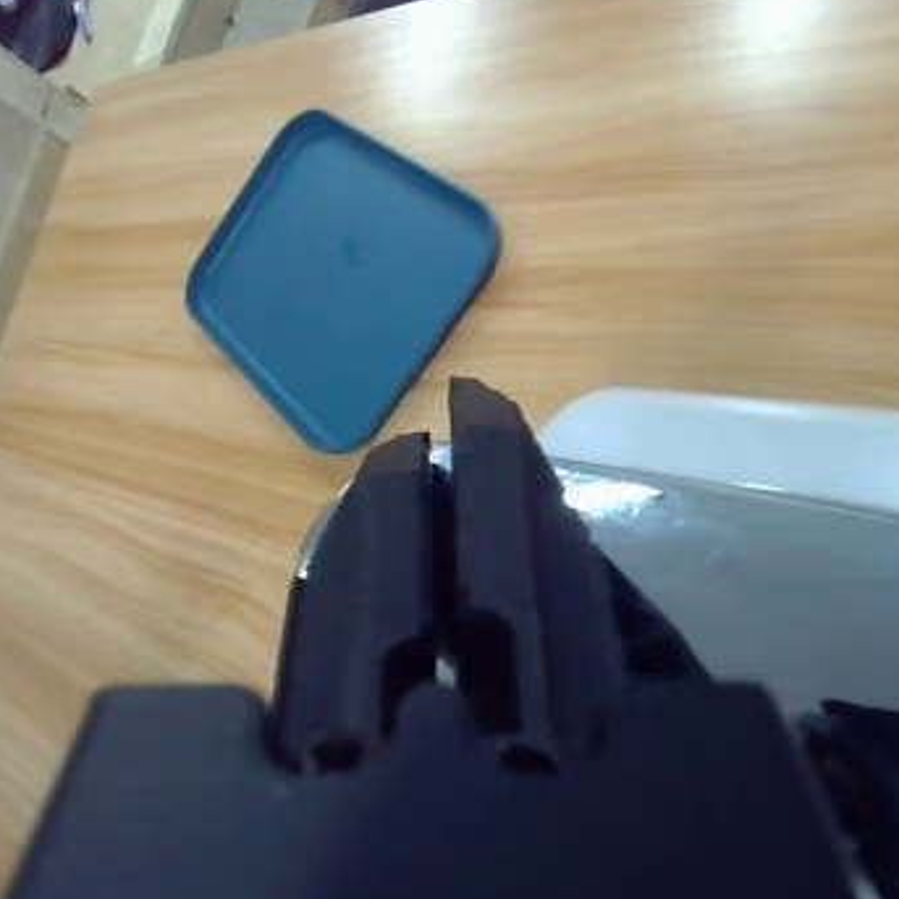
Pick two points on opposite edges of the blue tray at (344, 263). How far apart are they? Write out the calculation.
Actual span ≈ 16.7 cm
Edge pixels: (254, 384), (413, 163)
Apparent span = √((413 - 254)² + (384 - 163)²) = 272 px
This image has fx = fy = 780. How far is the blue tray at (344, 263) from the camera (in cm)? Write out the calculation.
Depth = focal length · actual span / apparent span = 780 · 16.7 / 272 = 47.9 cm
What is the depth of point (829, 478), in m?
0.11
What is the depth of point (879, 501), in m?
0.10
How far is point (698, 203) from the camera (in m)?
0.36
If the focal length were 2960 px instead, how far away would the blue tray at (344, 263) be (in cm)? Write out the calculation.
Depth = focal length · actual span / apparent span = 2960 · 16.7 / 272 = 181.7 cm
